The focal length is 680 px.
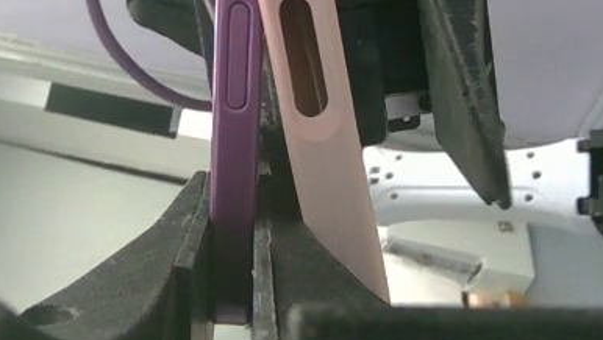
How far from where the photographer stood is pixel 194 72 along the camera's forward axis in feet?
2.830

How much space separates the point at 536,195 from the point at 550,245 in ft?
1.355

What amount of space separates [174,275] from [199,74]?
2.603 feet

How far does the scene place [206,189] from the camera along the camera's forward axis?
125 mm

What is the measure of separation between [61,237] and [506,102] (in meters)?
2.887

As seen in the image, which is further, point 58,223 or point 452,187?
point 58,223

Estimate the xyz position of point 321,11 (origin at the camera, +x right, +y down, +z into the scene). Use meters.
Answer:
(0.003, -0.027, 0.112)

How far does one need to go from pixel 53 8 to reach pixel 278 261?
0.801 m

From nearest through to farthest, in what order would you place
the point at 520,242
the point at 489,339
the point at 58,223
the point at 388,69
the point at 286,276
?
the point at 489,339, the point at 286,276, the point at 388,69, the point at 520,242, the point at 58,223

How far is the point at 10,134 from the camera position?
11.978 ft

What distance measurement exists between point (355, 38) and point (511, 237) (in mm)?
788

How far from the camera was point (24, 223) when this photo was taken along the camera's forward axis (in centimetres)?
334.8

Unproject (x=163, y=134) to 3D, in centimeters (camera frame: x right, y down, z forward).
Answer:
(-21.3, -5.5, 103.2)

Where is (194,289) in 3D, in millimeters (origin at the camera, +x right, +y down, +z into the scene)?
(-13, 14, 83)

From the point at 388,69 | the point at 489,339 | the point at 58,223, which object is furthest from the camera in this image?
the point at 58,223

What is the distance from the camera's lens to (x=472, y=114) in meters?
0.179

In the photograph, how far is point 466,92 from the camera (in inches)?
7.16

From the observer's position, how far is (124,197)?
11.714 ft

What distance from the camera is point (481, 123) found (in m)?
0.176

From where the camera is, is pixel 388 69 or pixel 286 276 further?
pixel 388 69

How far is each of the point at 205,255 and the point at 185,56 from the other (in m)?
0.775

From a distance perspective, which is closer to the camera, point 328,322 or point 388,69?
point 328,322

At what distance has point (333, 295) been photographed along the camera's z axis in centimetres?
8.3
